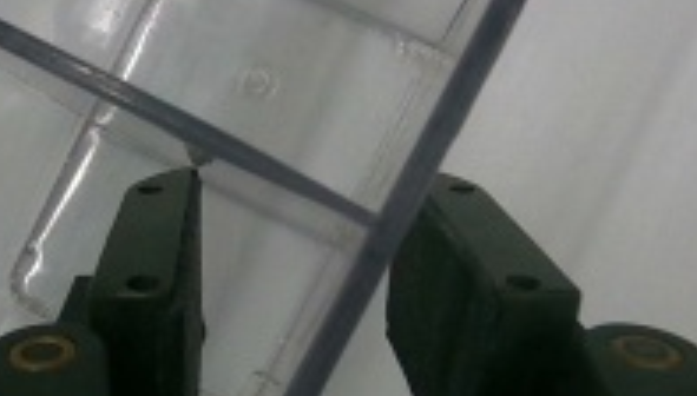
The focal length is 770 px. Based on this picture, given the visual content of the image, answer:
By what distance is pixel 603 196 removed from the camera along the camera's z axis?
0.15 metres

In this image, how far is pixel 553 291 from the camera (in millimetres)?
82

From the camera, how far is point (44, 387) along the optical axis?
69 mm

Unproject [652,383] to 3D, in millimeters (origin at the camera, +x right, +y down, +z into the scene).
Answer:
(28, 17, 74)

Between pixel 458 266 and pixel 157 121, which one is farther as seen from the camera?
pixel 157 121

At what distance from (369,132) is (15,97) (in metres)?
0.07

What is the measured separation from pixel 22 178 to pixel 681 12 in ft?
0.44

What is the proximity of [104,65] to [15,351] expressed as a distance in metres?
0.10

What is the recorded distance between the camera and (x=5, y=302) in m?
0.15

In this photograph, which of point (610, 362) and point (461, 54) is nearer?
point (610, 362)

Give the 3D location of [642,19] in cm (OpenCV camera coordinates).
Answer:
(5.5, -3.4, 15.8)

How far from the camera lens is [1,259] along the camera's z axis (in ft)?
0.51

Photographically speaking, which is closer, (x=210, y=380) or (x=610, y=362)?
(x=610, y=362)

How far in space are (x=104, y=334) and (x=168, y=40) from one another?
9.3cm

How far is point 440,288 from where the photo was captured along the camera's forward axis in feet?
0.32

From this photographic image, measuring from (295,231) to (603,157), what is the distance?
0.06 m

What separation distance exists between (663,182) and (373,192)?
55 millimetres

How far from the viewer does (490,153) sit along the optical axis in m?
0.16

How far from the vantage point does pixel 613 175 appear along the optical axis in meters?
0.16

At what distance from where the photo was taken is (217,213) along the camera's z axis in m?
0.15

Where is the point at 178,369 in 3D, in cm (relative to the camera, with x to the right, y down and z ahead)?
(-1.9, 1.9, 8.2)
